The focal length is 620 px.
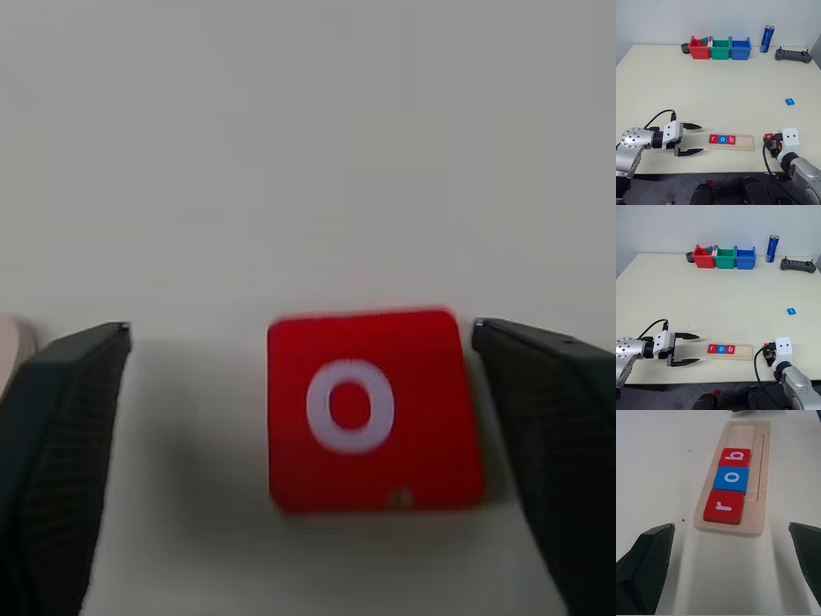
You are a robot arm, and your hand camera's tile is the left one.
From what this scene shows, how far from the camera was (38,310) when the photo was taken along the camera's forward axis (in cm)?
11.2

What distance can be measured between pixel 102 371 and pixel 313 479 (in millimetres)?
35

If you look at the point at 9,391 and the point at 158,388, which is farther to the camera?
the point at 158,388

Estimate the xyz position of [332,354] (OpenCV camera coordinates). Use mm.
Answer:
(4, 7, 102)

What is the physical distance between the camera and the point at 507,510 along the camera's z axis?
10.1 cm

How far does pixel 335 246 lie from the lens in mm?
113

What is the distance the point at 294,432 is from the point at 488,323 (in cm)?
3.6

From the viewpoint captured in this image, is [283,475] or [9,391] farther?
[283,475]

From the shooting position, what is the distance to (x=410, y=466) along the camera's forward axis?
95 mm

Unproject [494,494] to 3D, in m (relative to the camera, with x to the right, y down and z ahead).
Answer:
(0.029, 0.029, 0.102)

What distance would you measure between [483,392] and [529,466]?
0.99 inches

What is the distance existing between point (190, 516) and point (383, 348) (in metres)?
0.04

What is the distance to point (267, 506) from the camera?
0.10 metres

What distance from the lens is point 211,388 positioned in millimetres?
105

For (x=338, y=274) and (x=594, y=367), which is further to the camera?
(x=338, y=274)

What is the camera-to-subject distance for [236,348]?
107 millimetres

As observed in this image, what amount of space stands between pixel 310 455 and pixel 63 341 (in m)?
0.04

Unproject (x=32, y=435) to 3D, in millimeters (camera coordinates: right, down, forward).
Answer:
(-29, 14, 63)

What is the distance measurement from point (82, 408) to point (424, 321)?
0.06 m

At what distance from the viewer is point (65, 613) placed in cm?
6.9

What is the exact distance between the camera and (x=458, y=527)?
100 millimetres
